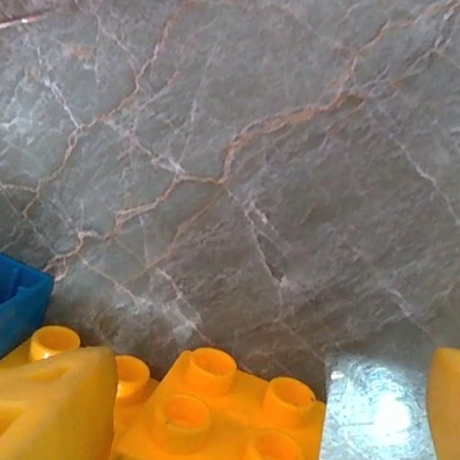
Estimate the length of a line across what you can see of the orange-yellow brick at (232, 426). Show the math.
Real size ~ 3.3 cm
Opposite edges: (132, 424), (321, 429)
Size in pixels = sqrt((321 - 132)**2 + (429 - 424)**2) = 189 px
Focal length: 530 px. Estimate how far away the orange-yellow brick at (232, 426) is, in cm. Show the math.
Distance = focal length * real size / size in pixels = 530 * 3.3 / 189 = 9.3 cm
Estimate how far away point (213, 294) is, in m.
0.108
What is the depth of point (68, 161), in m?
0.109
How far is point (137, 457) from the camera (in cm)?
8.1
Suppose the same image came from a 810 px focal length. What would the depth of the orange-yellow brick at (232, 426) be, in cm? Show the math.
Distance = focal length * real size / size in pixels = 810 * 3.3 / 189 = 14.1 cm
